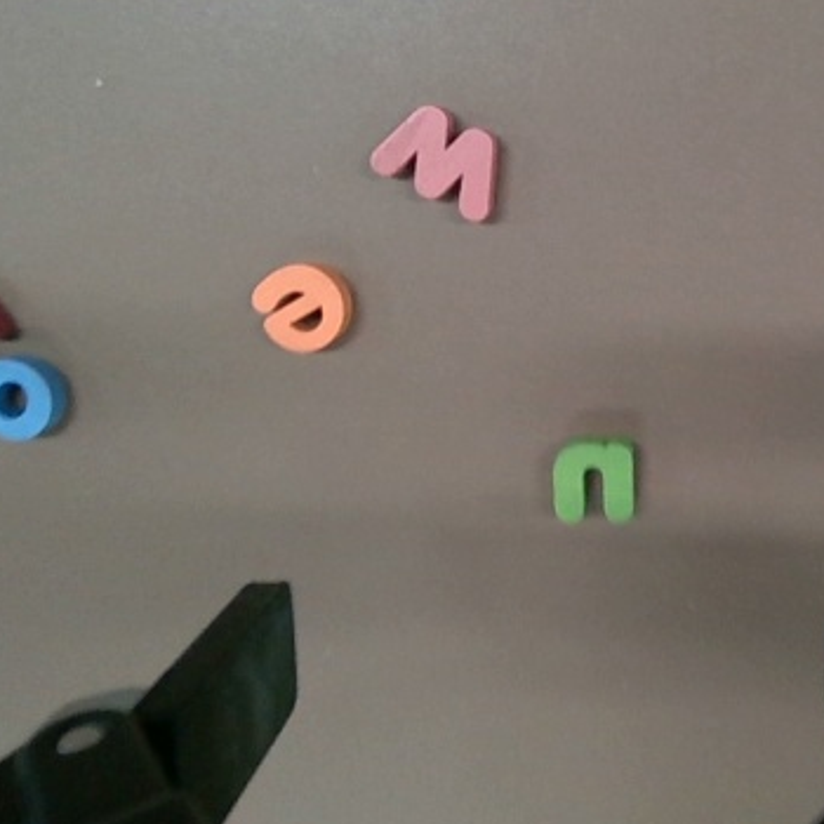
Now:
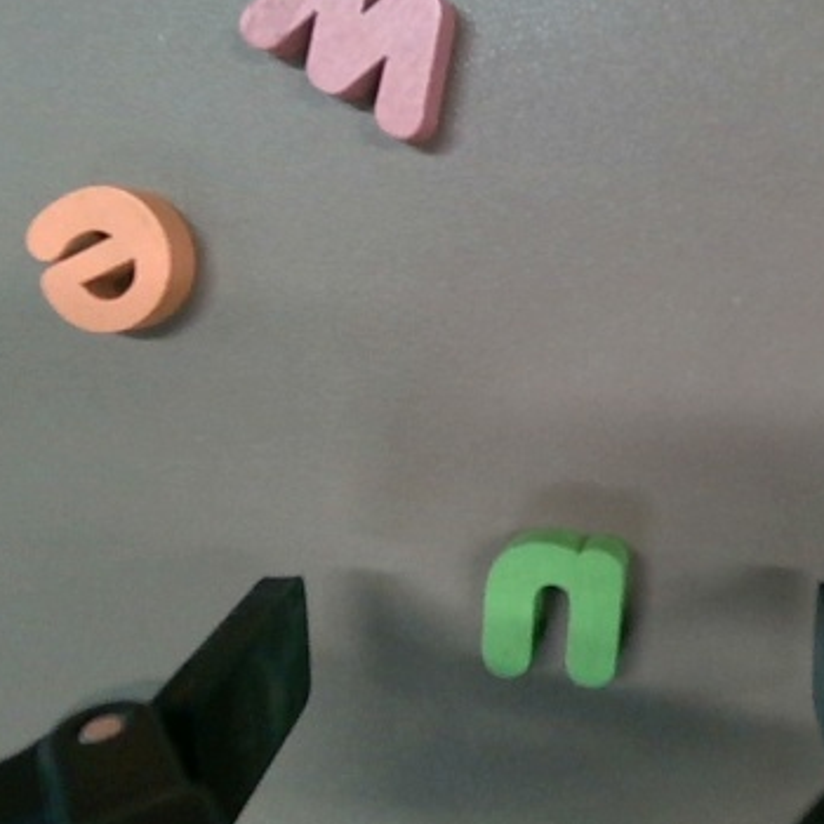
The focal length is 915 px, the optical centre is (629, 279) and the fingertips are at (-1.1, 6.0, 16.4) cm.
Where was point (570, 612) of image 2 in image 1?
[603, 481]
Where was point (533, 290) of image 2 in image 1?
[563, 299]
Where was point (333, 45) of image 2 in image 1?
[429, 170]
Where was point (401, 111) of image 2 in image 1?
[475, 205]
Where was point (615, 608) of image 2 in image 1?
[629, 477]
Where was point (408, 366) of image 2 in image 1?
[491, 351]
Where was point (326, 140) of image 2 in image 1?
[427, 224]
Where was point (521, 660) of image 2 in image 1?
[578, 511]
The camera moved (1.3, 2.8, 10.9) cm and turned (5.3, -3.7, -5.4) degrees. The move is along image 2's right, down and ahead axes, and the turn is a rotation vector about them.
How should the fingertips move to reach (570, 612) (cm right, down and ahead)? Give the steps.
Same point in image 1: (603, 481)
Lens distortion: small
Without the rotation = (603, 481) rotated by (-5.3, 3.7, 5.4) degrees = (639, 571)
Disparity in x = 639 - 570 = 69 px
Pixels from centre = 639 - 629 = 10 px
Depth = (focal length * move right - pixels from centre * move ahead) / disparity = (915 * 1.3 - 10 * 10.9) / 69 = (1189.5 - 109) / 69 = 1080.5 / 69 = 15.7 cm
Right of the camera = (x - centre x) * depth / focal length = (570 - 629) * 15.7 / 915 = -1.0 cm
Down from the camera = (y - centre y) * depth / focal length = (612 - 279) * 15.7 / 915 = 5.7 cm
Offset = (right, down, depth) - fingertips = (-1.0, 5.7, 15.7) - (-1.1, 6.0, 16.4) = (0.1, -0.3, -0.7) cm
Is that point where the fingertips would close? yes
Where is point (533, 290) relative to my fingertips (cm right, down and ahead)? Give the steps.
Same point in image 1: (563, 299)
Lens distortion: small
Without the rotation = (563, 299) rotated by (-5.3, 3.7, 5.4) degrees = (616, 380)
Disparity in y = 380 - 290 = 90 px
Pixels from centre = 380 - 279 = 101 px
Depth = (focal length * move down - pixels from centre * move ahead) / disparity = (915 * 2.8 - 101 * 10.9) / 90 = (2562 - 1100.9) / 90 = 1461.1 / 90 = 16.2 cm
Right of the camera = (x - centre x) * depth / focal length = (533 - 629) * 16.2 / 915 = -1.7 cm
Down from the camera = (y - centre y) * depth / focal length = (290 - 279) * 16.2 / 915 = 0.2 cm
Offset = (right, down, depth) - fingertips = (-1.7, 0.2, 16.2) - (-1.1, 6.0, 16.4) = (-0.6, -5.8, -0.2) cm
Is that point where the fingertips would close? no
